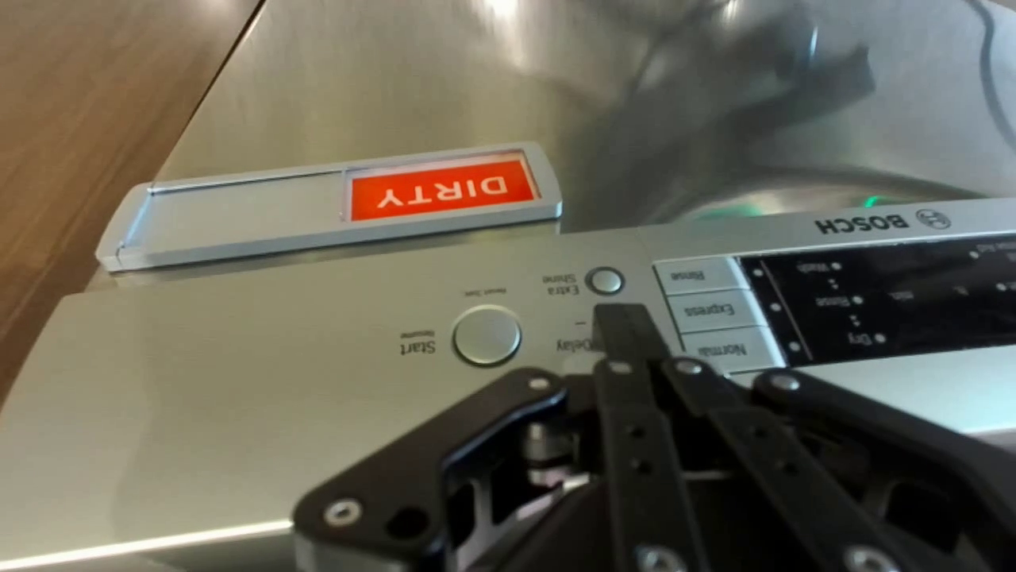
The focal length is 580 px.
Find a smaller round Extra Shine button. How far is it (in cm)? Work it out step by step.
Location: (605, 281)
Opposite edges: (585, 281), (625, 281)
Size in pixels = 625 − 585 = 40 px
True size ≈ 1.3 cm
Depth = focal length × true size ÷ size in pixels = 580 × 1.3 ÷ 40 = 18.9 cm
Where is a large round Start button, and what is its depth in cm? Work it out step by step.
Location: (486, 334)
Opposite edges: (452, 336), (521, 336)
Size in pixels = 521 − 452 = 69 px
True size ≈ 2.2 cm
Depth = focal length × true size ÷ size in pixels = 580 × 2.2 ÷ 69 = 18.5 cm
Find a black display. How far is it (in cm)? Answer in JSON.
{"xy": [889, 303], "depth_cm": 19.2}
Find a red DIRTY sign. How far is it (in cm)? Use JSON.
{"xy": [444, 188], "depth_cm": 24.7}
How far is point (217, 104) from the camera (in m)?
0.329
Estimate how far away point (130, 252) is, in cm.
21.4
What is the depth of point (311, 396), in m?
0.172
